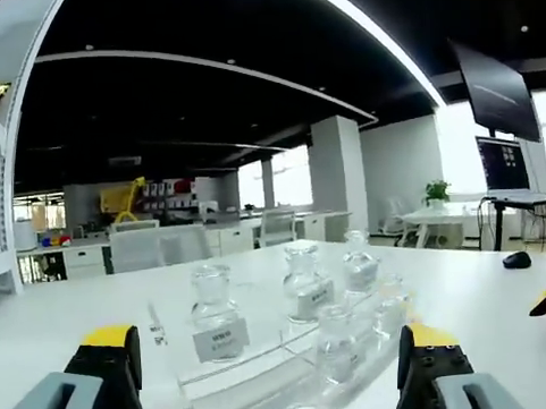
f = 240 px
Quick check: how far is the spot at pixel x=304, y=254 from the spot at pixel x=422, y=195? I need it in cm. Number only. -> 478.7
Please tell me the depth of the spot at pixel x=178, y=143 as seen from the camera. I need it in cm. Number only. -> 464.7
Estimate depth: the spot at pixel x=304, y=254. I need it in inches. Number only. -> 10.2
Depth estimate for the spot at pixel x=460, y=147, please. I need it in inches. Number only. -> 133.4
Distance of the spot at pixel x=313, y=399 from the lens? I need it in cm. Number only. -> 16.8
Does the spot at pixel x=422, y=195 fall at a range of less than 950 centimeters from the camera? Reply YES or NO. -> YES
